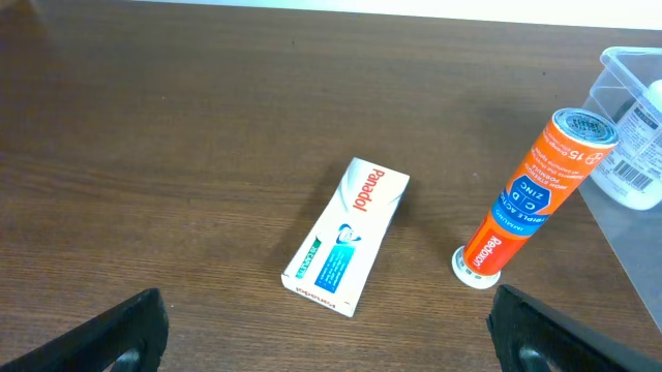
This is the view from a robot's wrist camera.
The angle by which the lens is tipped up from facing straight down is 41°.
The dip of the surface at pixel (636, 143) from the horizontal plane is 82°.
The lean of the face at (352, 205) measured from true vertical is 90°.
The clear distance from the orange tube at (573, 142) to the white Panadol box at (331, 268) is 5.3 centimeters.
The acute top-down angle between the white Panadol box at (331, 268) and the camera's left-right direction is 65°.
